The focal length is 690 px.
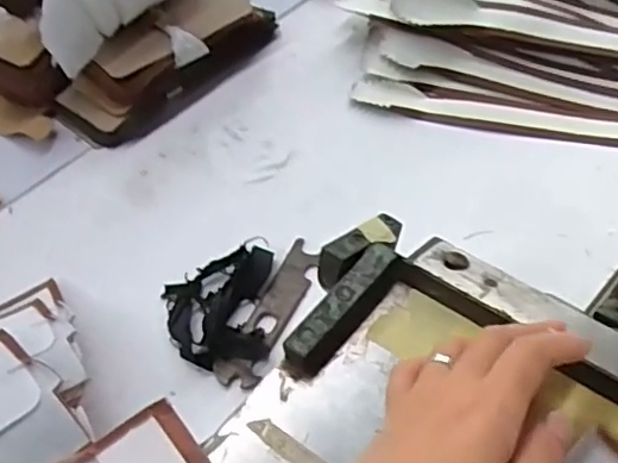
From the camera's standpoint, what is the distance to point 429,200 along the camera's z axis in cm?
58.2

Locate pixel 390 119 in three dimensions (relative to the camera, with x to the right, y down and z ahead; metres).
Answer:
(0.075, -0.103, 0.644)

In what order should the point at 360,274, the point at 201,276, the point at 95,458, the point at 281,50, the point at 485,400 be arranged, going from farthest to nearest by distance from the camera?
1. the point at 281,50
2. the point at 201,276
3. the point at 360,274
4. the point at 95,458
5. the point at 485,400

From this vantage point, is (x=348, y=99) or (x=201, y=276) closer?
(x=201, y=276)

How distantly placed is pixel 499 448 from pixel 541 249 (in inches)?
12.15

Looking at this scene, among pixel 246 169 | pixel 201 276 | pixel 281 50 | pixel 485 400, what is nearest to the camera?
pixel 485 400

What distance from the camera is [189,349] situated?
1.631 ft

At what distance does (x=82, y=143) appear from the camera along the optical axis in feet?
2.137

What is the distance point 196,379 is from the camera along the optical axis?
49.2 centimetres

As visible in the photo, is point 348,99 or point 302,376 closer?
point 302,376

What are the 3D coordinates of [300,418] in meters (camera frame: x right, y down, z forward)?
(-0.004, 0.089, 0.332)

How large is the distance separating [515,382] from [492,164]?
0.358 meters

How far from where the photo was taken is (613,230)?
0.533 m

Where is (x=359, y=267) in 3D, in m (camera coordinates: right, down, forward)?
(0.027, 0.019, 0.367)

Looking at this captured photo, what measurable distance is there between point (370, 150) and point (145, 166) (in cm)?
20.2

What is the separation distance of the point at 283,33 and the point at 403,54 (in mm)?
141

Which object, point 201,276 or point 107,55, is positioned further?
point 107,55

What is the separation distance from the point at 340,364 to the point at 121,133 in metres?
0.378

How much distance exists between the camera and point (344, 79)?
0.678 m

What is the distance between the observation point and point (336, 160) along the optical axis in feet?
2.011

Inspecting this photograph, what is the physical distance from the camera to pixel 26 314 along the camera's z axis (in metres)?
0.508

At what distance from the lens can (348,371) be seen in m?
0.346

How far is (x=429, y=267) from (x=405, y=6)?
0.380m
